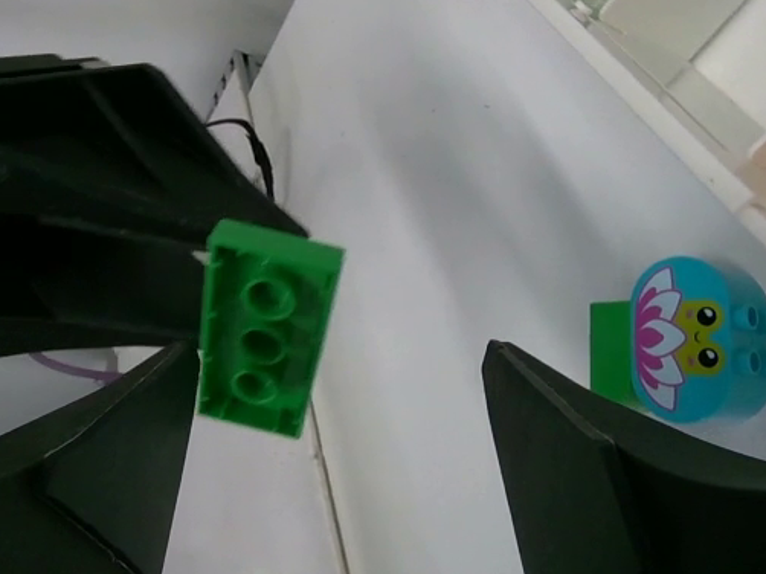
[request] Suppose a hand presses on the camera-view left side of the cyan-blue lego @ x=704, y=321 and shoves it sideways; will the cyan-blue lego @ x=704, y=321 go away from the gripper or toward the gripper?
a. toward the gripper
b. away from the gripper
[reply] b. away from the gripper
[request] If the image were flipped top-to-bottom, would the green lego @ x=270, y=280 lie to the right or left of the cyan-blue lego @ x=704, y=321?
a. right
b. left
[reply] b. left
